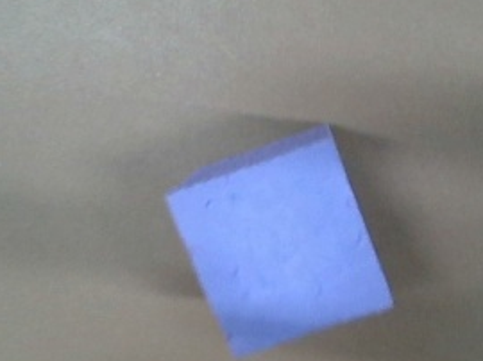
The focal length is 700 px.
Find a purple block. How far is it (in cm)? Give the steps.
Pixel: (271, 226)
Edge pixels: (198, 274), (360, 214)
Span in the image = sqrt((360 - 198)**2 + (274 - 214)**2) = 173 px
True span ~ 5.9 cm
Depth = focal length * true span / span in the image = 700 * 5.9 / 173 = 23.9 cm
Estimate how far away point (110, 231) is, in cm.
29.5
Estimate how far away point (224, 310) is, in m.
0.24
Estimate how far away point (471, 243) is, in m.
0.29
